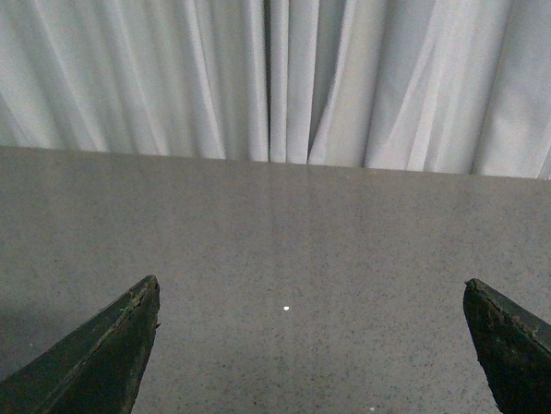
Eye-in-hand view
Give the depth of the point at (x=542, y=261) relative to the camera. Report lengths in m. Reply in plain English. The camera sees the point at (x=542, y=261) at a depth of 0.439 m.
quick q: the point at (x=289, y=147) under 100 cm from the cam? Yep
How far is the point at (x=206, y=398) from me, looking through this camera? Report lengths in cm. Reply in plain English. Along the camera's viewing axis, the point at (x=206, y=398) is 31.6 cm out.
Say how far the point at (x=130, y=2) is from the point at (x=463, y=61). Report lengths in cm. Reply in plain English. The straight-line distance between the point at (x=130, y=2) and the point at (x=463, y=61) is 54.0 cm.
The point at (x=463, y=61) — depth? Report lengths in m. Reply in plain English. The point at (x=463, y=61) appears at a camera distance of 0.544 m.
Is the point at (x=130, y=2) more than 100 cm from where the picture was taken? Nope
